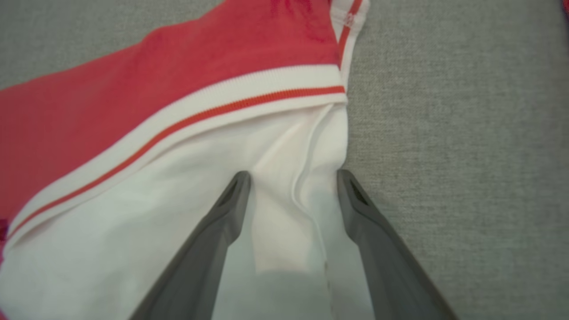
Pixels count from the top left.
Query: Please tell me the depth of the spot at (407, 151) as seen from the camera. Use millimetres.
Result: 95 mm
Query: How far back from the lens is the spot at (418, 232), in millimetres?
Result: 91 mm
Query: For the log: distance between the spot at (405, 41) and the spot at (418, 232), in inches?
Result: 3.5 in
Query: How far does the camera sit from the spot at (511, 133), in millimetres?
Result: 91 mm
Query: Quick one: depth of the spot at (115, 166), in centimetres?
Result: 10.6 cm
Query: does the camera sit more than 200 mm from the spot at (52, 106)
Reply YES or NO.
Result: NO
